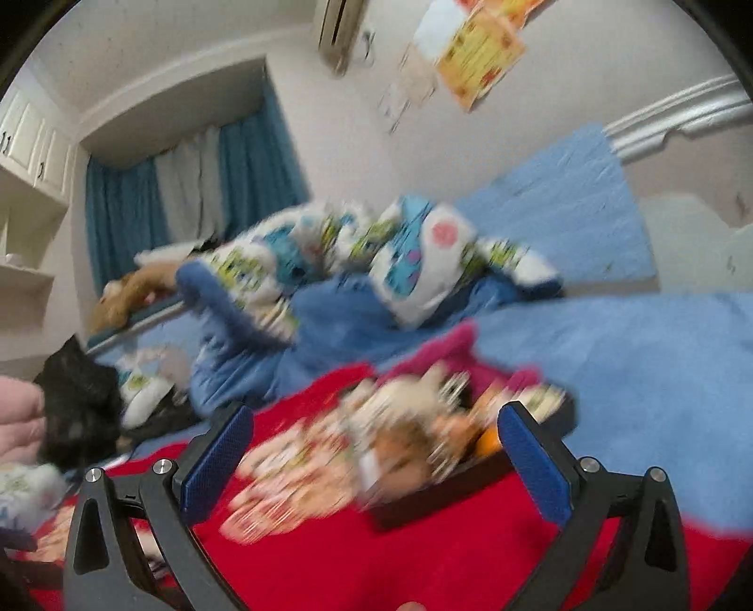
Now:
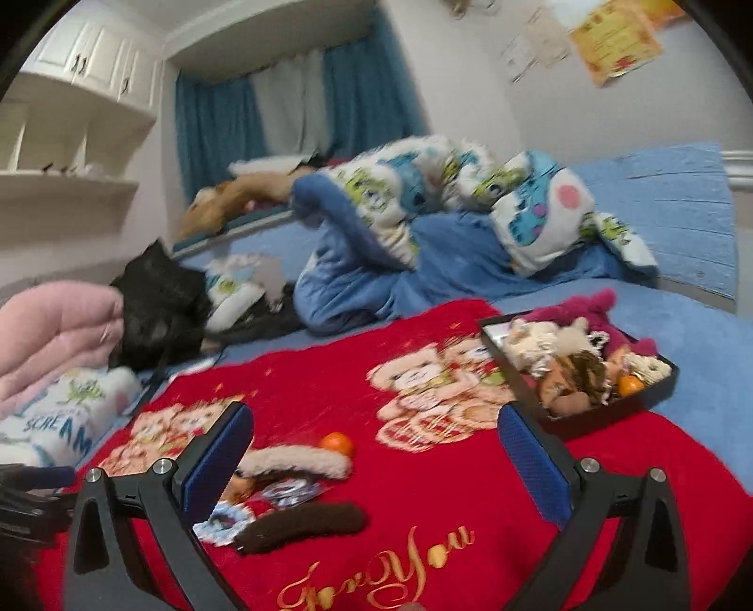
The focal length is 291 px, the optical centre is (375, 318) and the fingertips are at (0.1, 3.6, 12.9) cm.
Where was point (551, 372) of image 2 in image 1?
[376, 446]
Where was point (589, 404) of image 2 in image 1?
[419, 482]
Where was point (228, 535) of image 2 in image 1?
out of view
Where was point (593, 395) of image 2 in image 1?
[425, 470]
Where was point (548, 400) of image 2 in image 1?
[376, 481]
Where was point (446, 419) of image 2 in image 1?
[283, 506]
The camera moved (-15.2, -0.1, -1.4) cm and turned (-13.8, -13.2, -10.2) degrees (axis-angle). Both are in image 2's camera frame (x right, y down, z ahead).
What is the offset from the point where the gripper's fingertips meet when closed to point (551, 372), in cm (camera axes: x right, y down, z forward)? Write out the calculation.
Same point in image 1: (376, 446)
Lens distortion: too large to triangulate
Estimated depth ≈ 27.7 cm
Right of the camera ≈ 19.7 cm
Down from the camera ≈ 6.0 cm
Offset = (right, down, depth) - fingertips = (19.7, 6.0, 27.7) - (0.1, 3.6, 12.9) = (19.6, 2.4, 14.8) cm
Is that point where the fingertips would close? no
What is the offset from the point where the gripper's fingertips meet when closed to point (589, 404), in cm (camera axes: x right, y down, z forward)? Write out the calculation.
Same point in image 1: (419, 482)
Lens distortion: too large to triangulate
Estimated depth ≈ 22.6 cm
Right of the camera ≈ 21.8 cm
Down from the camera ≈ 8.7 cm
Offset = (right, down, depth) - fingertips = (21.8, 8.7, 22.6) - (0.1, 3.6, 12.9) = (21.7, 5.1, 9.7) cm
Is that point where the fingertips would close? no
